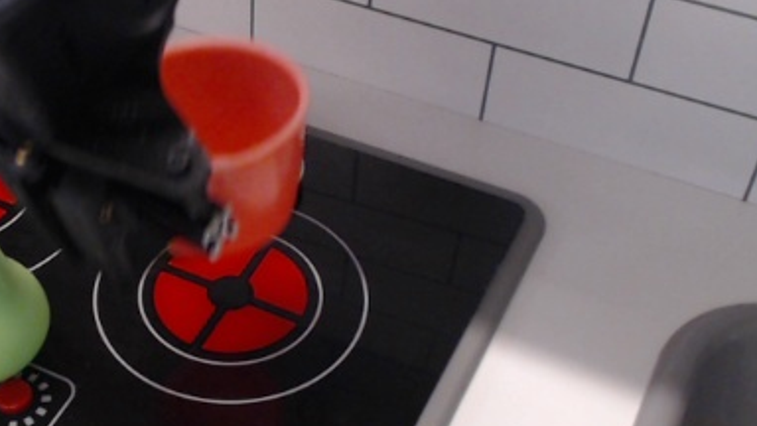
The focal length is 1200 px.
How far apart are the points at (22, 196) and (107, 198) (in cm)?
4.1
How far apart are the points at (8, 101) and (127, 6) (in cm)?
3.5
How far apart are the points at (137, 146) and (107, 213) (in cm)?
2.5
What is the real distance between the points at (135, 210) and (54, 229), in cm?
4.9
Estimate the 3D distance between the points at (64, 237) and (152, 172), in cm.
8.1
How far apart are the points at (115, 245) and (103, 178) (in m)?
0.020
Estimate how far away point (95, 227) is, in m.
0.293
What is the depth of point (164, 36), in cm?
29.0
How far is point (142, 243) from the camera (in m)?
0.324
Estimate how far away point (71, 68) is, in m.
0.271
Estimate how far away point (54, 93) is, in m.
0.271
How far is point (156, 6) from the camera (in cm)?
28.4
